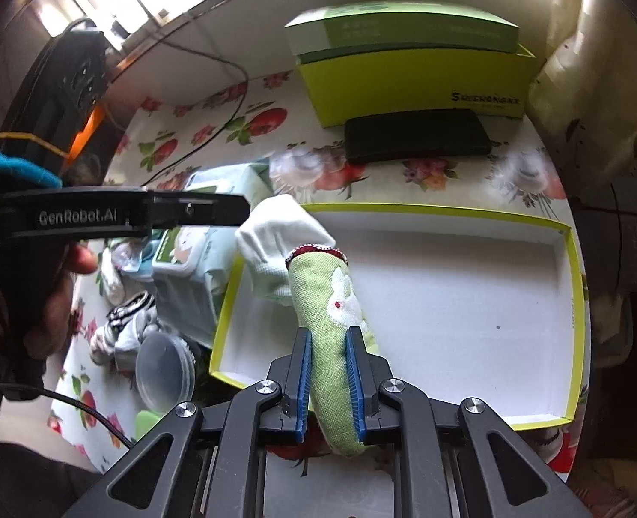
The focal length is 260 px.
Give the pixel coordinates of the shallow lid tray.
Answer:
(573,250)

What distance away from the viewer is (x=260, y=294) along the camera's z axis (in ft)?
0.621

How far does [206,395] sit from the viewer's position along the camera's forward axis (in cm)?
20.3

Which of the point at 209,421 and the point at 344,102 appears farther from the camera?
the point at 344,102

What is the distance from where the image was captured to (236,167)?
23.5 centimetres

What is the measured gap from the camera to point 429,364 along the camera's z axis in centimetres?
16.8

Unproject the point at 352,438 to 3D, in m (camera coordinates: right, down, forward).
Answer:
(0.014, 0.077, 0.094)

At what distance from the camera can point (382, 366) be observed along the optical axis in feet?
0.302

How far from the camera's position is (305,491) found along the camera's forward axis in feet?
0.505

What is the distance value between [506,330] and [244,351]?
216 mm

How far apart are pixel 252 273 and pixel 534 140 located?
34.2cm

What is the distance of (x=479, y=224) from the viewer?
17.7cm

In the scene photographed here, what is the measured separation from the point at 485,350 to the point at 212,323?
0.215 metres

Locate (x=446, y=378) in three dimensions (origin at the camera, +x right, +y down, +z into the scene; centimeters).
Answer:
(9.2, 8.5, 16.0)

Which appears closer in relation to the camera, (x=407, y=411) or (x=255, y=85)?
(x=407, y=411)

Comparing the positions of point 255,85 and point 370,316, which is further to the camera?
point 255,85

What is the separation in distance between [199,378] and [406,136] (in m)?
0.305

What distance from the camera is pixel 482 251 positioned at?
185 mm
